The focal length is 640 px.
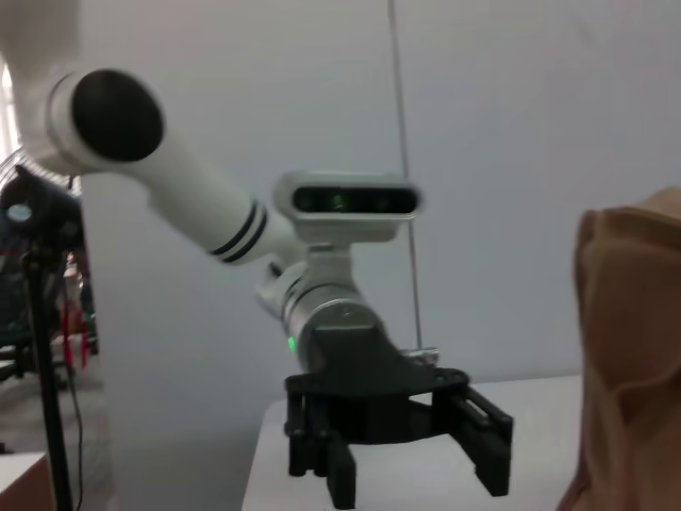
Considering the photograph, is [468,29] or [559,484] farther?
[468,29]

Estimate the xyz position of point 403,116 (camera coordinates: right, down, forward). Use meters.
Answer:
(0.068, -0.170, 0.781)

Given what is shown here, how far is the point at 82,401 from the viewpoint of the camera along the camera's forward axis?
2.870 metres

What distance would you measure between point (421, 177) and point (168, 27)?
344 mm

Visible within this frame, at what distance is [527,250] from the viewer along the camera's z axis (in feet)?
2.649

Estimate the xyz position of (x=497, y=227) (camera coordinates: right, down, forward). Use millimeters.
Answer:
(186, -37, 802)

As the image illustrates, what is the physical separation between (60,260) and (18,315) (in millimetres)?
1455

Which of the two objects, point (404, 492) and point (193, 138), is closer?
point (404, 492)

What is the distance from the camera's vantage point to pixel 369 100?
2.544 ft

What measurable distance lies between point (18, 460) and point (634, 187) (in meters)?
1.036

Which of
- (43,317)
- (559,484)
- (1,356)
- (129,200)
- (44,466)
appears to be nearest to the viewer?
(559,484)

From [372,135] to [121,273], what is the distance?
34.2 centimetres

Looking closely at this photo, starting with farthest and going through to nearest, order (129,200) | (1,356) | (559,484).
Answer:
(1,356) > (129,200) > (559,484)

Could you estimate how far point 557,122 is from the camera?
2.606 feet

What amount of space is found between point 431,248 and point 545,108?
0.220 m

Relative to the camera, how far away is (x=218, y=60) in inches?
29.89

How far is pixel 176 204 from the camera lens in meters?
0.459

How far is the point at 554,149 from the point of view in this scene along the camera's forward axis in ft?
2.616

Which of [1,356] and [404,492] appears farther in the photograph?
[1,356]

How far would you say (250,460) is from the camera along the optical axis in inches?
31.67

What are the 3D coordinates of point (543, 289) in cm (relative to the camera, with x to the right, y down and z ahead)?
(24.6, 4.0, 81.4)

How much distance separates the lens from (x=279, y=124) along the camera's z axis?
0.771m

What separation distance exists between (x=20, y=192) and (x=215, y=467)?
79.0 centimetres
